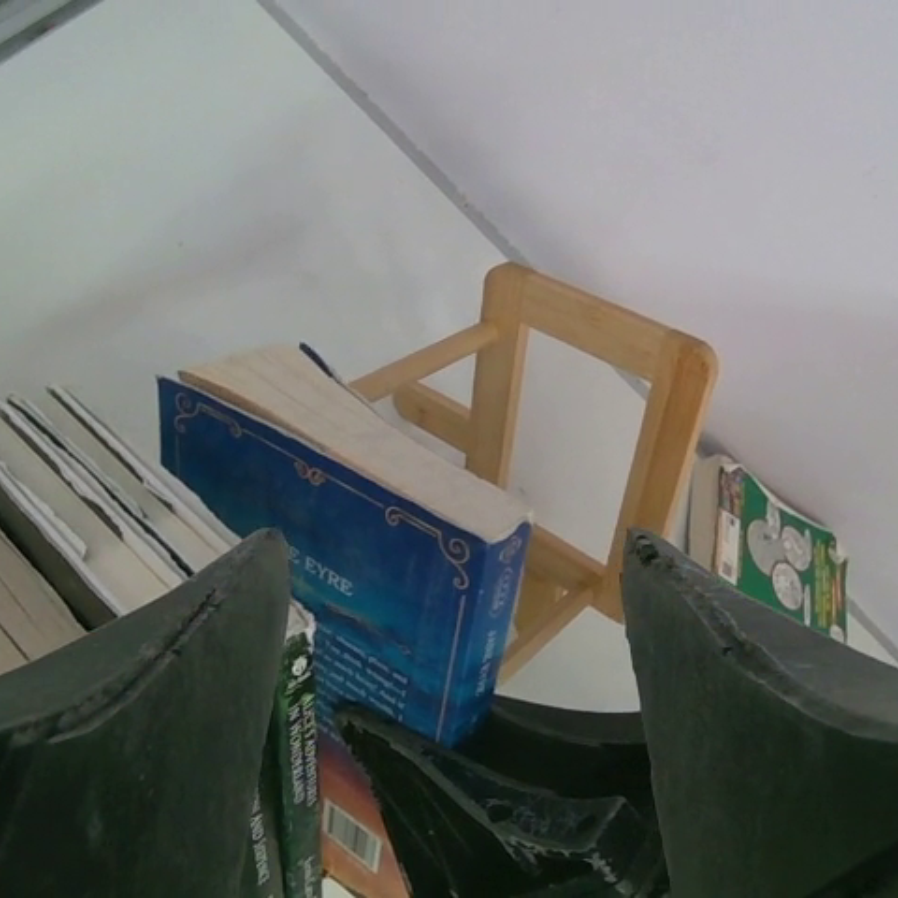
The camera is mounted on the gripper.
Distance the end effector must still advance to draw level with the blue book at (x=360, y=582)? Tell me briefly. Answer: 54mm ahead.
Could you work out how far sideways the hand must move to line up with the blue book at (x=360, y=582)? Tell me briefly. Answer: 32mm to the left, roughly.
